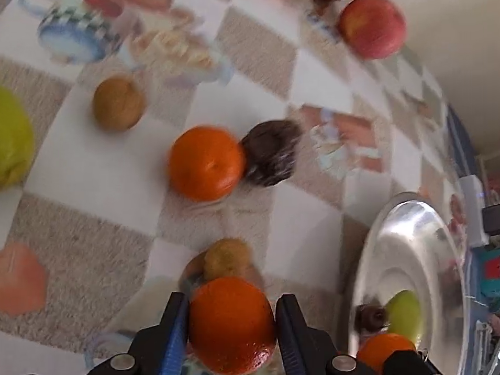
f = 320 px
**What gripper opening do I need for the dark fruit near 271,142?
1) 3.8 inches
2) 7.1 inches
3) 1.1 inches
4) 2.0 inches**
3

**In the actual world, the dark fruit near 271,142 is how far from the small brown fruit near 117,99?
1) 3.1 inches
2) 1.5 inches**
1

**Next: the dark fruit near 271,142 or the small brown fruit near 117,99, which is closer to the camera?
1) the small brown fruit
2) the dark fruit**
1

